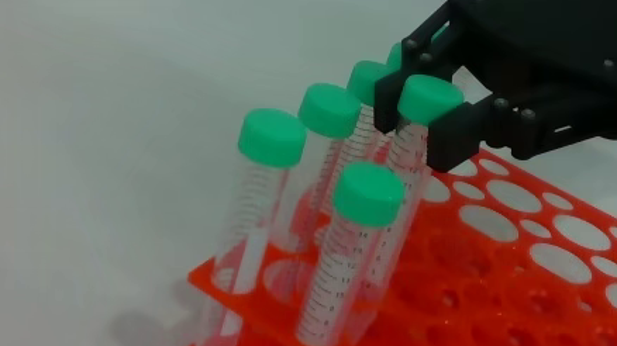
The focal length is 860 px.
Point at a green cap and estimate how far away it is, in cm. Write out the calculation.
Location: (369, 193)
Edges: (338, 183), (399, 205)
Size in pixels = √((399 - 338)² + (205 - 183)²) = 65 px
True size ≈ 2.0 cm
Distance from the camera = focal length × true size / size in pixels = 860 × 2.0 / 65 = 26.5 cm
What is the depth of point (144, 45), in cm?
56.0
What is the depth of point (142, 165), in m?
0.445
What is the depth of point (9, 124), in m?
0.441
